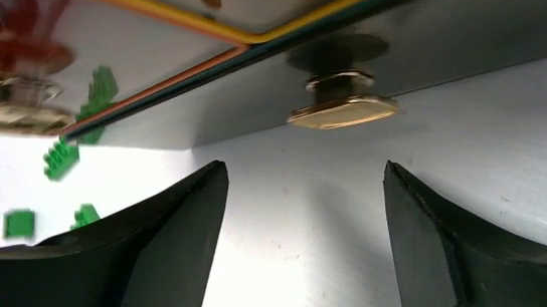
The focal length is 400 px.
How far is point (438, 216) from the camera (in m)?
0.09
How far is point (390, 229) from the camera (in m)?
0.14
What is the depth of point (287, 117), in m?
0.20
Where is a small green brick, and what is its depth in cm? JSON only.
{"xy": [21, 220], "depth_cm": 46.8}
